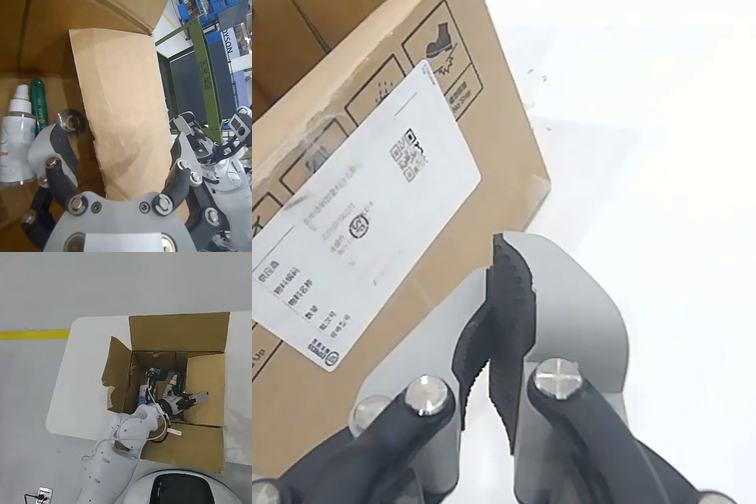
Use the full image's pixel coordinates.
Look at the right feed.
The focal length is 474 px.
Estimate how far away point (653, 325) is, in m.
0.253
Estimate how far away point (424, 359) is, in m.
0.098
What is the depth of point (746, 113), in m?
0.305
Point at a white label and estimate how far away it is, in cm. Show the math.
Pixel: (349, 213)
Opposite edges: (269, 331), (455, 121)
Size in the image = sqrt((455 - 269)**2 + (331 - 121)**2) = 281 px
Real size ~ 12.6 cm
Distance = focal length * real size / size in the image = 474 * 12.6 / 281 = 21.3 cm
